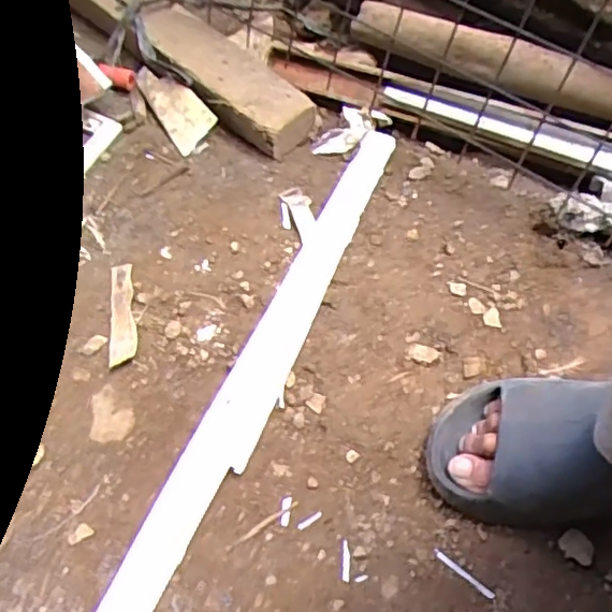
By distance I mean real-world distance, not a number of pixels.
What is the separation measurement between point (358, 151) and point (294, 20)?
0.240 metres

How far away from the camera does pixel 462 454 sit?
53.9cm

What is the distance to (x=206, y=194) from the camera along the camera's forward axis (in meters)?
0.693

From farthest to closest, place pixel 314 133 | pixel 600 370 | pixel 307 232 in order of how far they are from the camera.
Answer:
pixel 314 133 > pixel 307 232 > pixel 600 370

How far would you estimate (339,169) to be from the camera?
721 mm

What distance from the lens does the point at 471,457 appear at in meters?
0.533

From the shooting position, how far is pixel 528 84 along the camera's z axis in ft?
2.437

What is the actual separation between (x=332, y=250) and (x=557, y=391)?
0.825 feet

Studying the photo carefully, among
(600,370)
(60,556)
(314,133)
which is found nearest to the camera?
(60,556)

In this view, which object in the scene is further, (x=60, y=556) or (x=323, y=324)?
(x=323, y=324)

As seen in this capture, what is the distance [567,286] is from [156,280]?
16.06 inches

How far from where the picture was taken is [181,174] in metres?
0.709

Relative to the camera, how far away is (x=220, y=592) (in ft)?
1.691

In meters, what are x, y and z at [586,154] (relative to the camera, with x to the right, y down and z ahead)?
(0.306, -0.165, 0.706)

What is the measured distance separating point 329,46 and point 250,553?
0.626 m

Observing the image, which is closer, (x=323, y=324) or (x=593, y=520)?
(x=593, y=520)

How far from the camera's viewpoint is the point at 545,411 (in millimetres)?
516

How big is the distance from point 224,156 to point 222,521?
0.397 metres

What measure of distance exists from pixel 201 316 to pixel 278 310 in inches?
2.94

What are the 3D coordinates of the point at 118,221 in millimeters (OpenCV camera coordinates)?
(-199, -90, 690)

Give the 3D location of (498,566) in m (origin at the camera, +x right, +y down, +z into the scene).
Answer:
(0.156, 0.211, 0.526)

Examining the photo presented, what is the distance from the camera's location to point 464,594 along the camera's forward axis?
0.518 meters

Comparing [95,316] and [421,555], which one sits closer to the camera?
[421,555]
